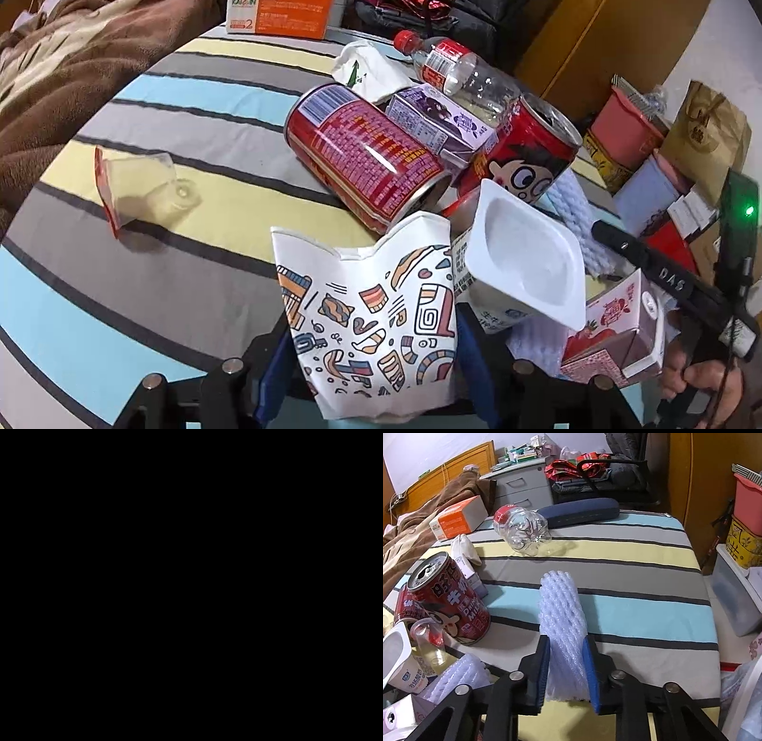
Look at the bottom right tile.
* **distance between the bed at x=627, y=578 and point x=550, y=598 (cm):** 8.9
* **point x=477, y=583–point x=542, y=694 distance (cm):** 15.7
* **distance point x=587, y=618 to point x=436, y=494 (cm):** 179.0
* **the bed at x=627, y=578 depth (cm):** 19.0
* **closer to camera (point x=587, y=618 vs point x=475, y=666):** point x=475, y=666
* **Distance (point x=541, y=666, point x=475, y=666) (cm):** 6.4
